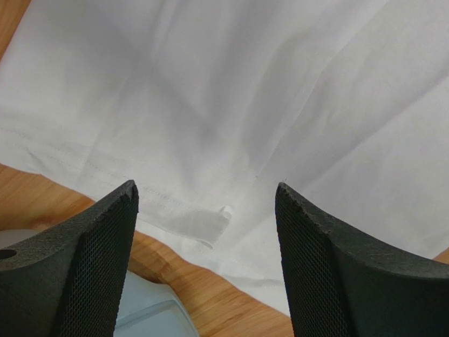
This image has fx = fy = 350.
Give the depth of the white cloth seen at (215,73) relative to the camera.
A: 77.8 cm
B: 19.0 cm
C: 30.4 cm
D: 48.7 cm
B
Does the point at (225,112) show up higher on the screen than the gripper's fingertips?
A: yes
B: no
A
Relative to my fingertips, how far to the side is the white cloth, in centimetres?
0.5 cm right
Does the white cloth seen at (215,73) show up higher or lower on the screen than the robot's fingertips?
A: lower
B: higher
B
